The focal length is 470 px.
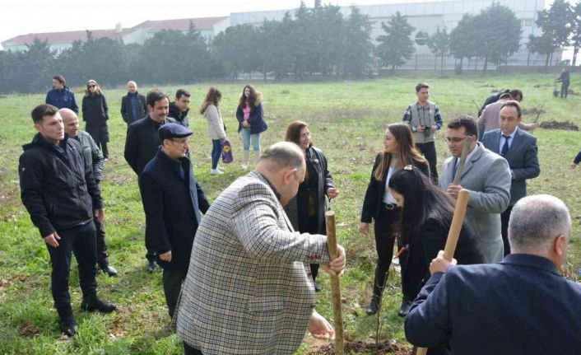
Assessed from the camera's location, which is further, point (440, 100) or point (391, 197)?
point (440, 100)

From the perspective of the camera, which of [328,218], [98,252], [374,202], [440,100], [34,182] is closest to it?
[328,218]

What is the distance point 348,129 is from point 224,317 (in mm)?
14782

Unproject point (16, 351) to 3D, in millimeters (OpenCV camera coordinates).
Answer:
(-2599, 1644, 4449)

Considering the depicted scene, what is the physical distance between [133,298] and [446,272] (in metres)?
4.39

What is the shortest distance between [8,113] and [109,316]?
22.9m

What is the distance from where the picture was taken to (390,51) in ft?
169

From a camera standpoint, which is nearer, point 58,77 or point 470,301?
point 470,301

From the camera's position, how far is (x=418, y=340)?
2070 mm

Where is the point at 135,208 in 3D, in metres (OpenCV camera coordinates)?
(-2.86, 0.58, 8.66)

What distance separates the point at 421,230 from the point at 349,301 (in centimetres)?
261

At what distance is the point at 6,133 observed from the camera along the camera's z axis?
55.9ft

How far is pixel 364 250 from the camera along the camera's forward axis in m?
6.62

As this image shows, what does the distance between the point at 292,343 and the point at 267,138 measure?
42.0ft

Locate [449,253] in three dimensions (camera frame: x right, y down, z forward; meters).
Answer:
(0.82, 0.39, 2.42)

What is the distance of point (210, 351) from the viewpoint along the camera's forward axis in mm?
2623

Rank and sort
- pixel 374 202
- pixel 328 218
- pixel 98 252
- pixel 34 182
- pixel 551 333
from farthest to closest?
1. pixel 98 252
2. pixel 374 202
3. pixel 34 182
4. pixel 328 218
5. pixel 551 333

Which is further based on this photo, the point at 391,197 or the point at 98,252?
the point at 98,252

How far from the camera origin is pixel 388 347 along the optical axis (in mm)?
4344

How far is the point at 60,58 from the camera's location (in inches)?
2126

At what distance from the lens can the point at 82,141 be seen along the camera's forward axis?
5402 mm

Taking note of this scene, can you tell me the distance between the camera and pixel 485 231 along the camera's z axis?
13.3 feet

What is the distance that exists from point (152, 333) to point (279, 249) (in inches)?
124
